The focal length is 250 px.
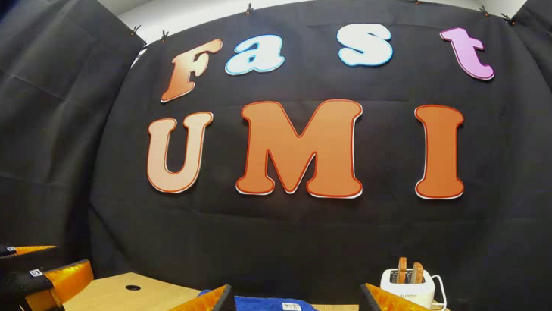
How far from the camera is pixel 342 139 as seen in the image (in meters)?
0.629

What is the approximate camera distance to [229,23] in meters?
0.954

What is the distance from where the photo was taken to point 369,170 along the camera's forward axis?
58.8cm

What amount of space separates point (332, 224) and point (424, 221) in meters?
0.247

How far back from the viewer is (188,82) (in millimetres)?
889

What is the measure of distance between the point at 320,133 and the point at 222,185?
1.082 feet

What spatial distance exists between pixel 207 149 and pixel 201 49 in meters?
0.553

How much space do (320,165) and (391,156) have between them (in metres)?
0.189

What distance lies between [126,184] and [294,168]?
67.8 centimetres

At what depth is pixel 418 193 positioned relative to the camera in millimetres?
533

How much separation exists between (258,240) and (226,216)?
12.6 cm

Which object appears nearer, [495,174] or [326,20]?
[495,174]

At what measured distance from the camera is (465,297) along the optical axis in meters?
0.410

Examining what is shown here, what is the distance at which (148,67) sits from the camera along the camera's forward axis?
1.053 meters

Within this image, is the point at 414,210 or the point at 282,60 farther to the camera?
the point at 282,60

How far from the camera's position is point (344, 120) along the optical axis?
64.1cm

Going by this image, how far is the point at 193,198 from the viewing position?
72.2 centimetres

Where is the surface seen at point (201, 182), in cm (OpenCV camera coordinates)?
(-23.6, 9.1, 73.1)

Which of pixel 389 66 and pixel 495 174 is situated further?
pixel 389 66

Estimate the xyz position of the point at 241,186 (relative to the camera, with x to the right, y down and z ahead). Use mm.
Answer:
(-100, 98, 683)

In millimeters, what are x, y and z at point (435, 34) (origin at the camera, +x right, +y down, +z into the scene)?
(561, -532, 642)
